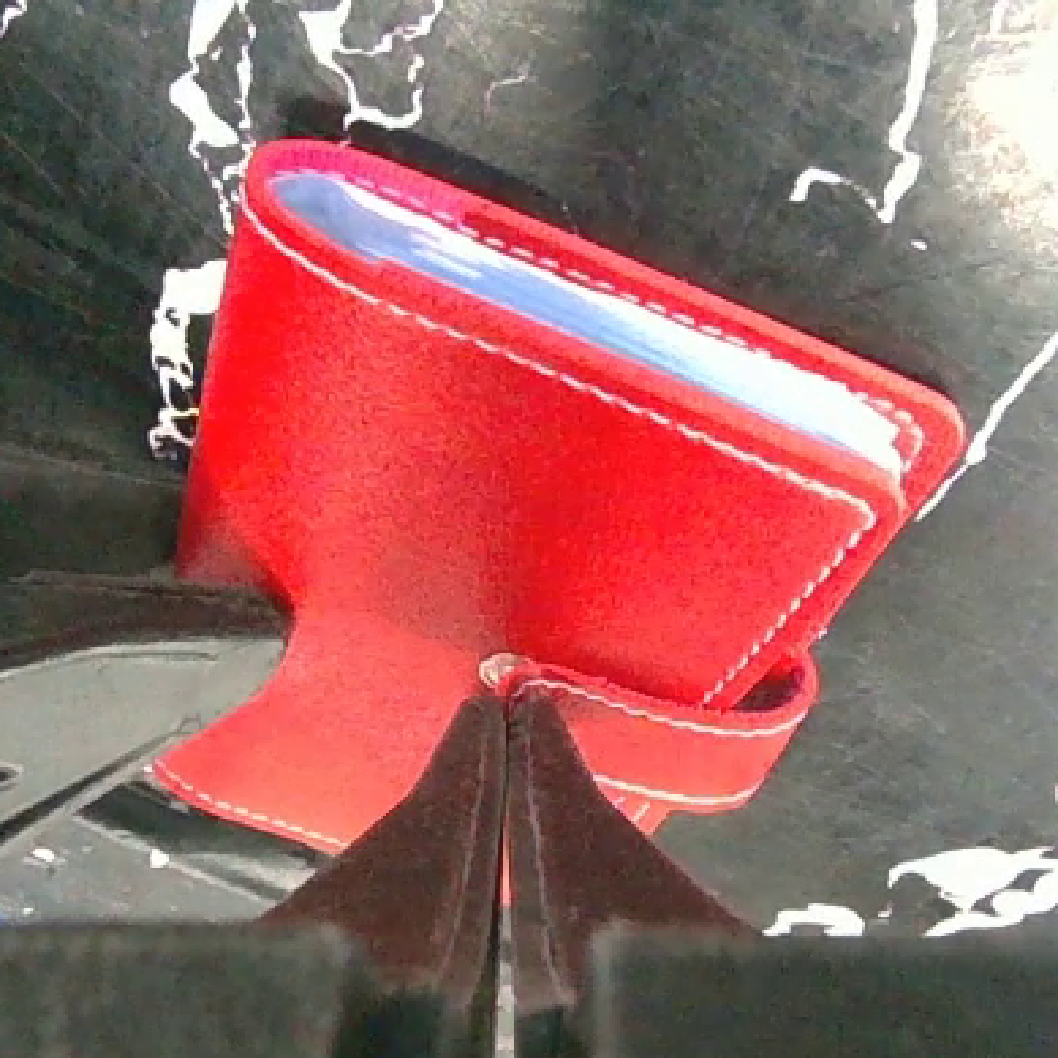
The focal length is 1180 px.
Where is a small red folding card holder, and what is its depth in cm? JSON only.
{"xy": [531, 512], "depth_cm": 13.0}
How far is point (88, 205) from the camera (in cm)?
13.2
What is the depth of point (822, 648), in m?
0.157
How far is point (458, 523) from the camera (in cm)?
13.3
